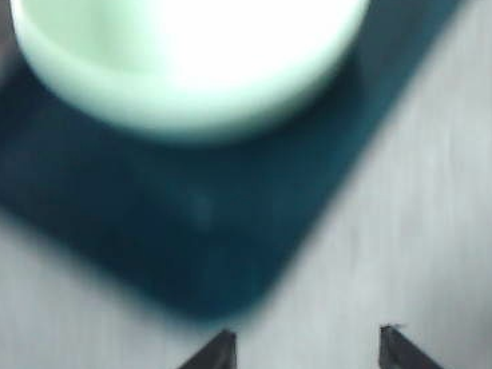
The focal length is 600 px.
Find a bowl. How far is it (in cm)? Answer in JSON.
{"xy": [185, 11], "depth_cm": 27.5}
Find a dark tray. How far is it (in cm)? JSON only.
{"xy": [201, 227], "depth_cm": 24.4}
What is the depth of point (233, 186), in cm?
25.0
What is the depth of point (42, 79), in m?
0.278
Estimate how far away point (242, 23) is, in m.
0.273
